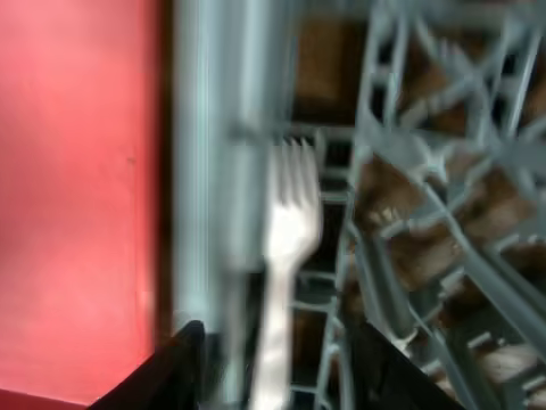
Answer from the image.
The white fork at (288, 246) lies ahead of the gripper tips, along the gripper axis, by 0.06 m.
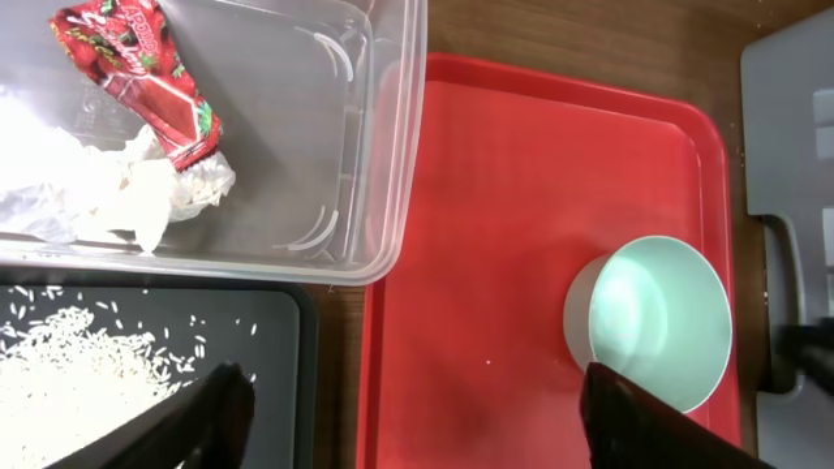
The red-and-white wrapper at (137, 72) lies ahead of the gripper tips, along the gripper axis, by 0.17 m.
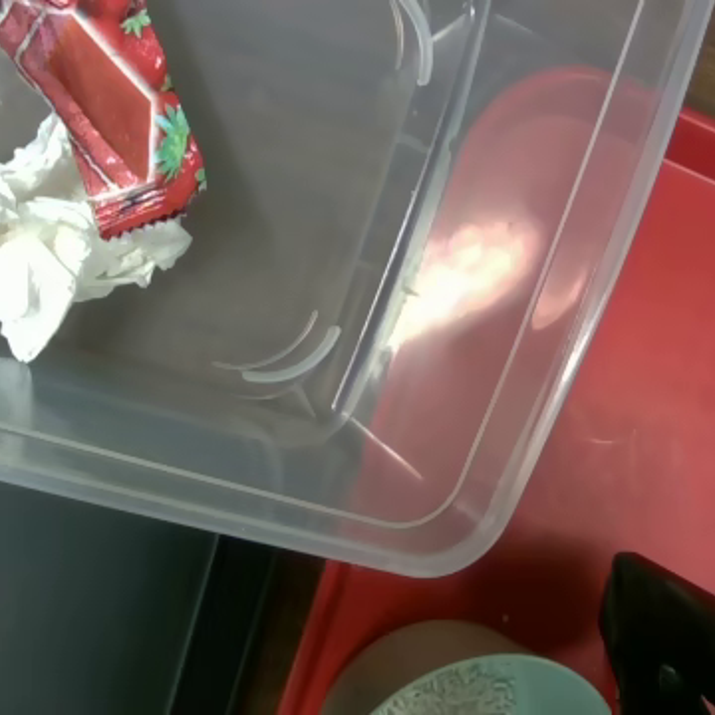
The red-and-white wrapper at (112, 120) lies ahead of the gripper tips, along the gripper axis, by 0.11 m.
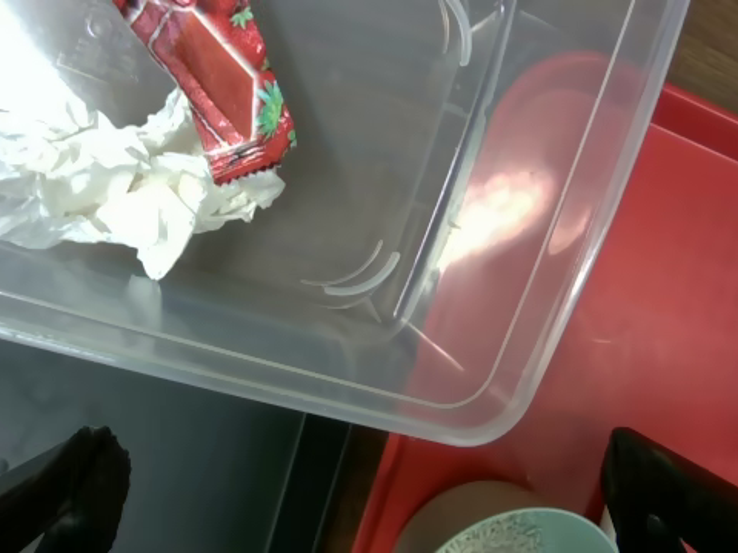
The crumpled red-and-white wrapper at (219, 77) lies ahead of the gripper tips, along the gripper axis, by 0.11 m.
